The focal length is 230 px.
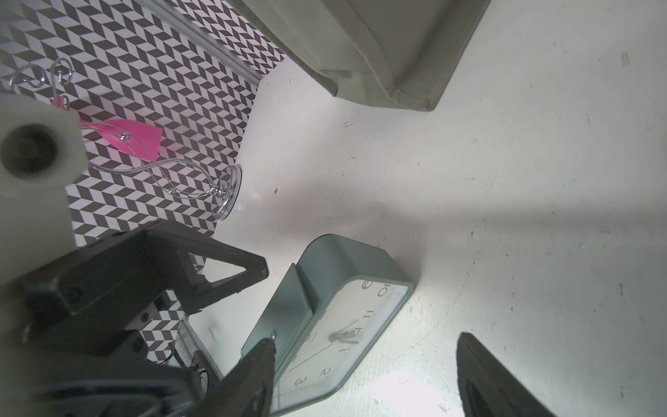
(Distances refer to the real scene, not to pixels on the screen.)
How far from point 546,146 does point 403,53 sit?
0.523 feet

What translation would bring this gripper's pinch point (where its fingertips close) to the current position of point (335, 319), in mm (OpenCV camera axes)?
(-3, 20, 70)

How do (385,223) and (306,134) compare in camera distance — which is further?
(306,134)

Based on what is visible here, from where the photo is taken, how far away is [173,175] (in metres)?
0.634

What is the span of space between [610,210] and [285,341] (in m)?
0.208

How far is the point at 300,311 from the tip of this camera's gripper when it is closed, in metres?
0.065

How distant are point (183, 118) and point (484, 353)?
2.664 feet

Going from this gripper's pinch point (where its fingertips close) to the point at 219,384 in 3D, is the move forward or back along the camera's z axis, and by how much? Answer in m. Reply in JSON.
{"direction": "back", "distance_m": 0.029}

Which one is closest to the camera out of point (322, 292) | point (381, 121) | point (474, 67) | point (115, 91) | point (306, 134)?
point (322, 292)

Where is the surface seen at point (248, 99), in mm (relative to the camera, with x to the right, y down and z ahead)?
(-300, -348, 767)

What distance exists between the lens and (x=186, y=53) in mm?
659

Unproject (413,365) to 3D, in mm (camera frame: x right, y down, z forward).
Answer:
(57, 111, 181)

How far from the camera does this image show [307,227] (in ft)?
1.042

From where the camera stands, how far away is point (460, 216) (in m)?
0.187

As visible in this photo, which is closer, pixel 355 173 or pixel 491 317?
pixel 491 317

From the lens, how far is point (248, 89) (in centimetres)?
76.4

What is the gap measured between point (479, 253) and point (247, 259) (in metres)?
0.165

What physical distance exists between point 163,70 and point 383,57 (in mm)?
691

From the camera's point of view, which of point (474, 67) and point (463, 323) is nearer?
point (463, 323)

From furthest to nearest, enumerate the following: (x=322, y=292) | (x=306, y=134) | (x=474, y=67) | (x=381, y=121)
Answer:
(x=306, y=134) > (x=381, y=121) > (x=474, y=67) > (x=322, y=292)

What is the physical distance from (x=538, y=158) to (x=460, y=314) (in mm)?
117

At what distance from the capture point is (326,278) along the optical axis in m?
0.156

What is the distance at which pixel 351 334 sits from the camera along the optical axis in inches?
7.25

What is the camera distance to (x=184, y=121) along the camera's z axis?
2.161ft

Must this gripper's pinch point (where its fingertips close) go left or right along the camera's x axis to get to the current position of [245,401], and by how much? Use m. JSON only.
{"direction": "left", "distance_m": 0.029}

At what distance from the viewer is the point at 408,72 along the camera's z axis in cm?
25.9

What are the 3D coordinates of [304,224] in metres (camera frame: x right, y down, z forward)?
(-0.048, 0.015, 0.322)
